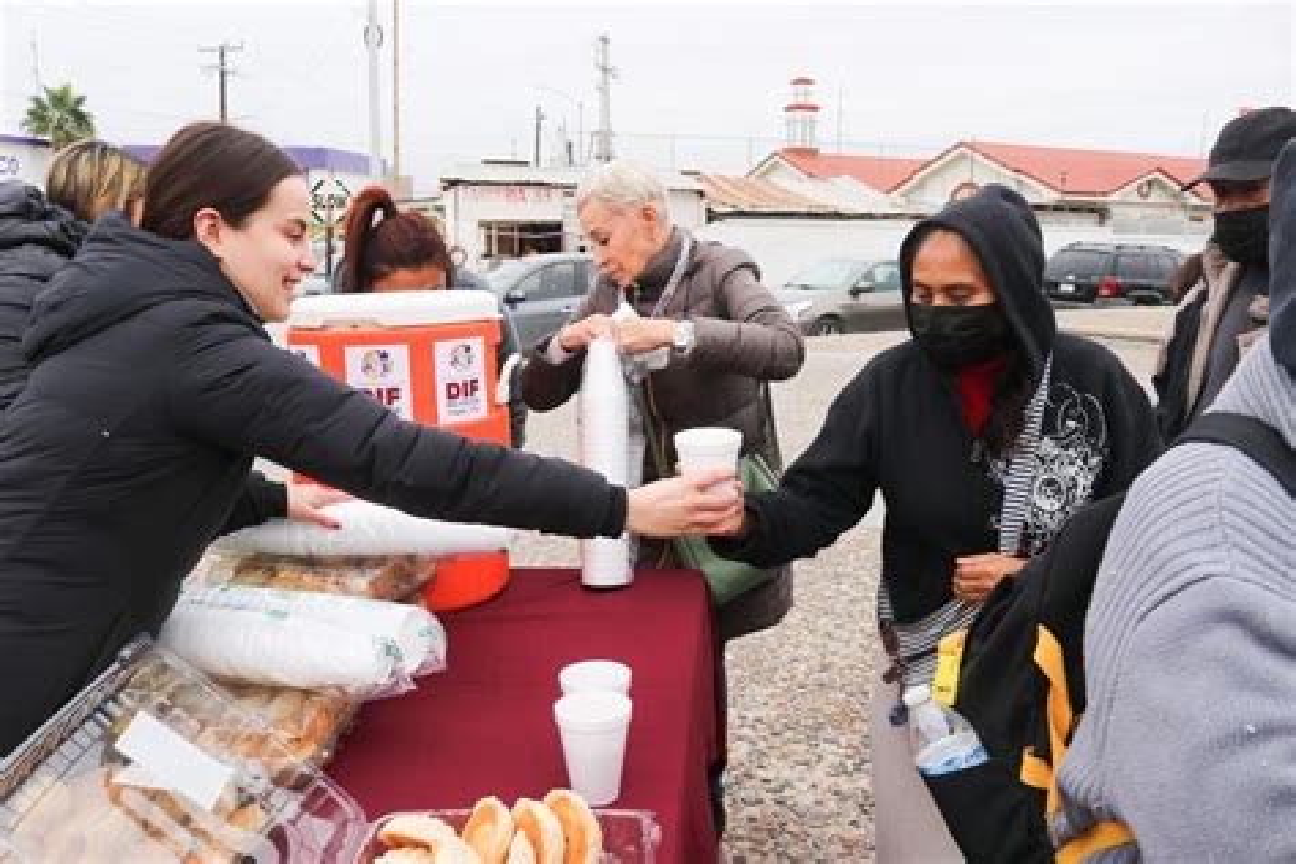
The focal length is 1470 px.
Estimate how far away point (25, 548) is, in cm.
170.7
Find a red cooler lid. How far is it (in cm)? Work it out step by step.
Location: (392, 310)
Edges: (288, 318), (498, 304)
Apparent size = sqrt((498 - 288)**2 + (318 - 304)**2) = 210 px
Actual size ~ 31.1 cm
Distance from the camera = focal length * actual size / apparent size = 1470 * 31.1 / 210 = 217.7 cm
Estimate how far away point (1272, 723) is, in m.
1.306
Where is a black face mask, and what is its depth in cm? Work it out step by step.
Location: (961, 334)
Edges: (911, 326), (1010, 337)
Apparent size = sqrt((1010 - 911)**2 + (337 - 326)**2) = 100 px
Actual size ~ 14.6 cm
Distance from the camera = focal length * actual size / apparent size = 1470 * 14.6 / 100 = 214.6 cm
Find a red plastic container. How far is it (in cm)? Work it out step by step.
Location: (419, 384)
Edges: (381, 293), (501, 589)
Apparent size = sqrt((501 - 381)**2 + (589 - 293)**2) = 319 px
Actual size ~ 47.5 cm
Distance from the camera = focal length * actual size / apparent size = 1470 * 47.5 / 319 = 218.9 cm
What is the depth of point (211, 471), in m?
1.790
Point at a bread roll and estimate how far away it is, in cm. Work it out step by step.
Location: (414, 829)
Edges: (378, 832), (457, 835)
Apparent size = sqrt((457 - 378)**2 + (835 - 832)**2) = 79 px
Actual size ~ 8.8 cm
Distance from the camera = focal length * actual size / apparent size = 1470 * 8.8 / 79 = 163.7 cm
